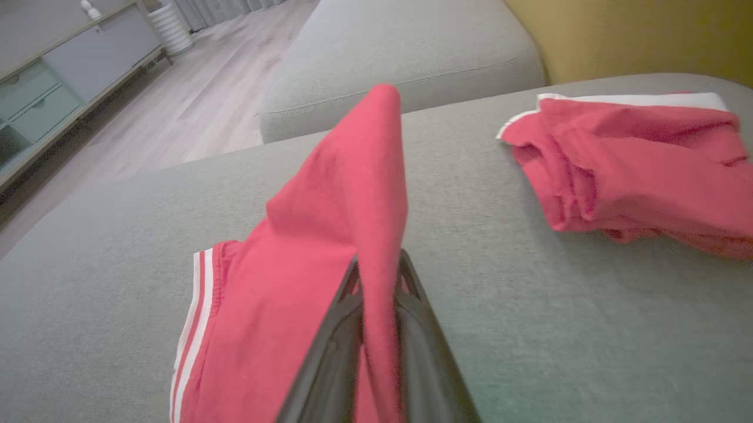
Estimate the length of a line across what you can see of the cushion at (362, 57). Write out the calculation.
Real size ≈ 50.9 cm
Edge pixels: (275, 75), (520, 25)
Size in the image = √((520 - 275)² + (75 - 25)²) = 250 px
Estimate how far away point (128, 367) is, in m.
0.228
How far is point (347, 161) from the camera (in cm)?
10.3
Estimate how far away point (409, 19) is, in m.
0.622
